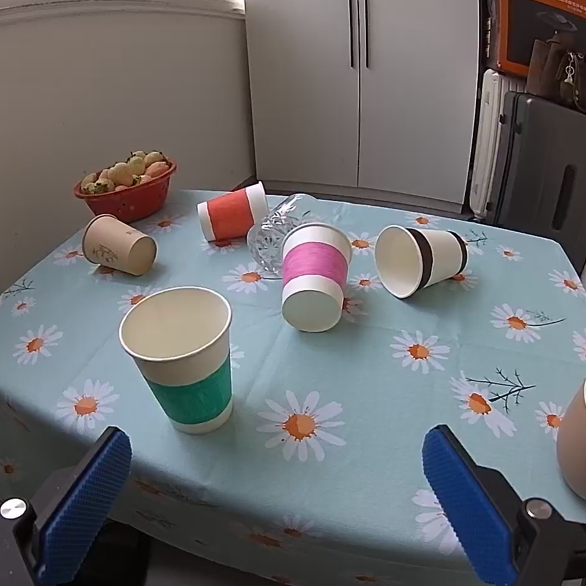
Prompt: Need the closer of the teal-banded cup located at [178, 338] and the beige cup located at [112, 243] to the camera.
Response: the teal-banded cup

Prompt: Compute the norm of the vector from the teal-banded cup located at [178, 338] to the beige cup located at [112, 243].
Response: 23cm

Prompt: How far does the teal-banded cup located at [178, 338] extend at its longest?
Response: 10cm

